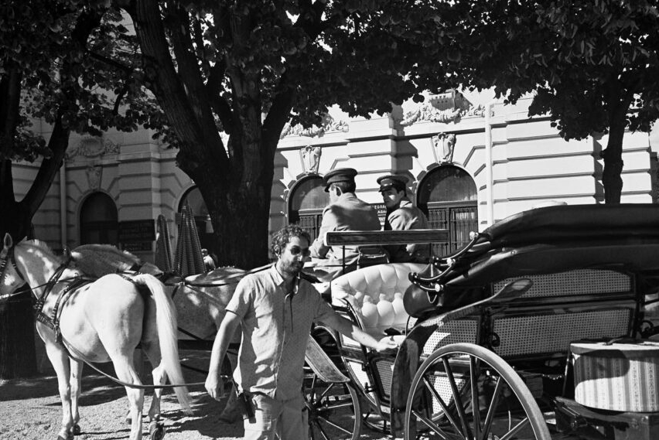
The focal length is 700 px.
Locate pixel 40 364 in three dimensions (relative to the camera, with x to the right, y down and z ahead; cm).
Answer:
(-472, 236, 1124)

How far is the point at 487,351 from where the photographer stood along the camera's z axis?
3.45 metres

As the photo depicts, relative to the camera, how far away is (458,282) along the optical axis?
3850 mm

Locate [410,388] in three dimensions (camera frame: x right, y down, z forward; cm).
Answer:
(46, 96, 397)

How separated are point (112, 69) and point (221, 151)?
4.14m

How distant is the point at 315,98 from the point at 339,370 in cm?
543

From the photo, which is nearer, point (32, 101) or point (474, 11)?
point (474, 11)

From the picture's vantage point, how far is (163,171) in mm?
22397

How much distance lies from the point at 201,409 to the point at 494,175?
473 inches

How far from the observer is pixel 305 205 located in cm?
2050

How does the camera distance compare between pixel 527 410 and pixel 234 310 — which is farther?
pixel 234 310

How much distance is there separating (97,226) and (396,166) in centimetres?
1071

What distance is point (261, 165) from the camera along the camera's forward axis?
8595mm

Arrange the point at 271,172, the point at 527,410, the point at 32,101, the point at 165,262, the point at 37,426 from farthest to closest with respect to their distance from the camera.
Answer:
the point at 32,101, the point at 165,262, the point at 271,172, the point at 37,426, the point at 527,410

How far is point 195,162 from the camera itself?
854cm

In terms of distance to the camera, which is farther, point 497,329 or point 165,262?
point 165,262

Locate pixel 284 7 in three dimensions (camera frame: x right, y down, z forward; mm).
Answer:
(-487, -2282, 7549)

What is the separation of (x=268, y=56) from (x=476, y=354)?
16.5 feet

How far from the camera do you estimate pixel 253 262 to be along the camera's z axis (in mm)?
8396

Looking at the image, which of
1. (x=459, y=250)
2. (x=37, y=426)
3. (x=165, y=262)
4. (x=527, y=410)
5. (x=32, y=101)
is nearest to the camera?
(x=527, y=410)

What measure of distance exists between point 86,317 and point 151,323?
60 centimetres

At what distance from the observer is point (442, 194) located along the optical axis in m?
19.0

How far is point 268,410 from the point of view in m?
3.94
